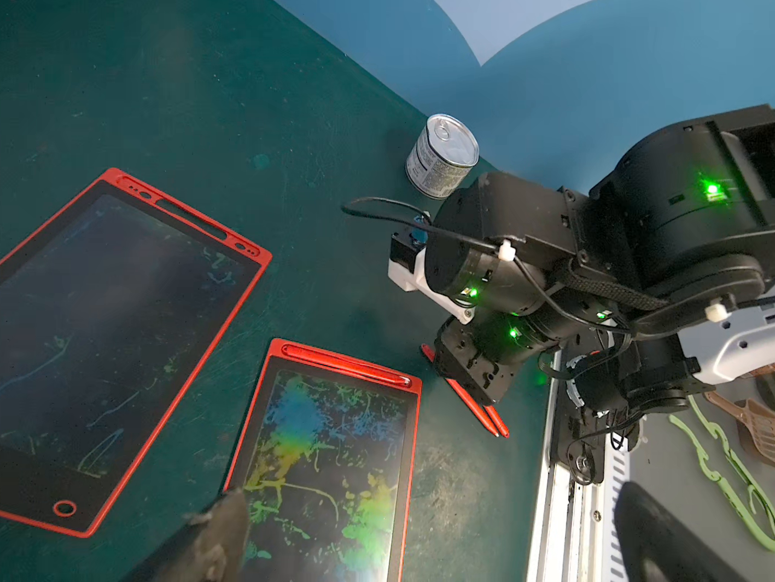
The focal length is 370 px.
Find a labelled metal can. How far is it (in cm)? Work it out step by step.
Position in the image: (444, 156)
Edges: (424, 194), (461, 123)
Apparent size = sqrt((461 - 424)^2 + (194 - 123)^2) = 80 px
True size ≈ 9.3 cm
Distance = focal length * true size / apparent size = 370 * 9.3 / 80 = 43.0 cm
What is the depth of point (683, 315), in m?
0.188
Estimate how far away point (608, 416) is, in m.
0.430
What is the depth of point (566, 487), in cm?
38.5
